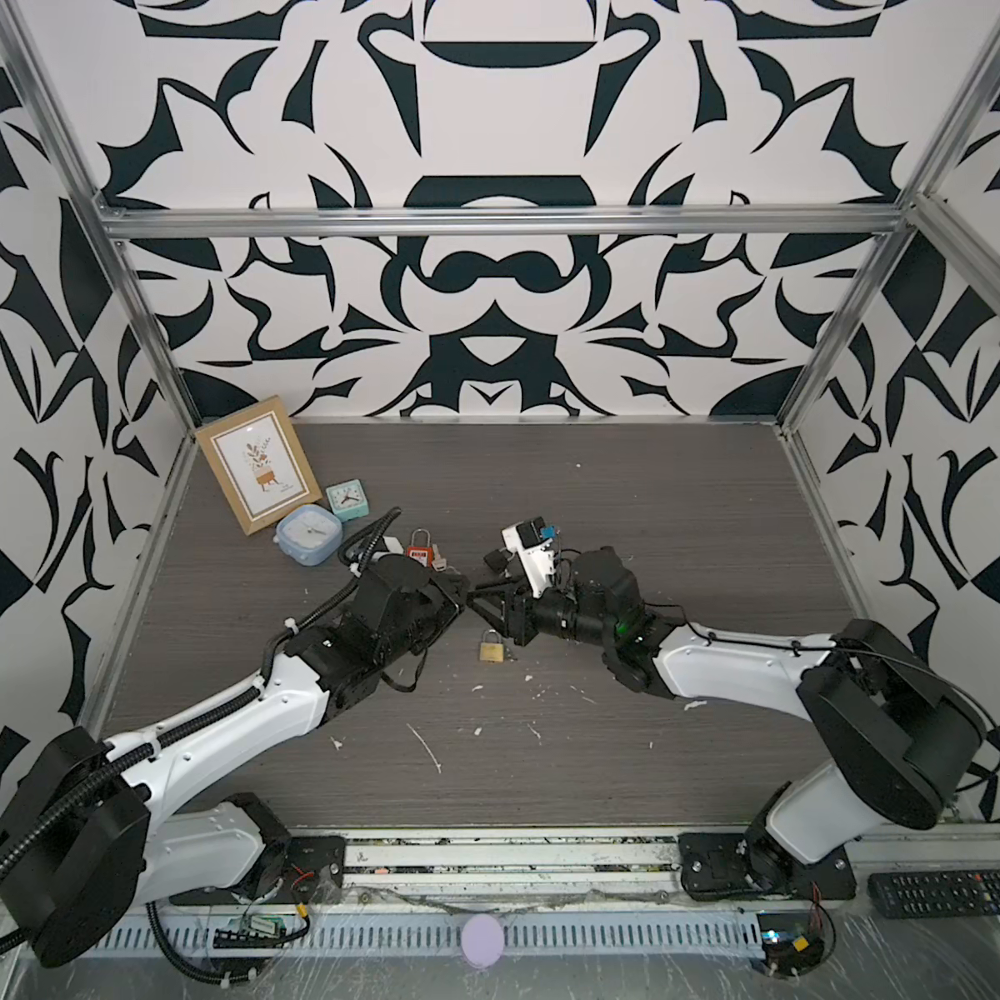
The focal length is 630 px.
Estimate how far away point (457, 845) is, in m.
0.79
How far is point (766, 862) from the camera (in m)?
0.66
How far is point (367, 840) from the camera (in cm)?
78.8
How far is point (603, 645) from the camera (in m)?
0.70
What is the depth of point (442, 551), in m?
1.04
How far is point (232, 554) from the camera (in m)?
1.04
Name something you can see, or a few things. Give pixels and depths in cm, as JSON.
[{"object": "purple round lid", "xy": [482, 939], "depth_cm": 63.7}, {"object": "green square alarm clock", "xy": [348, 500], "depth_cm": 109.1}, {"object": "wooden picture frame", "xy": [262, 468], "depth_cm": 104.8}, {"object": "white slotted cable duct", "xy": [576, 935], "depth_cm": 72.1}, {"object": "black remote control", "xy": [972, 891], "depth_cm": 73.4}]
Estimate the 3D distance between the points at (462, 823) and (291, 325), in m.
0.84
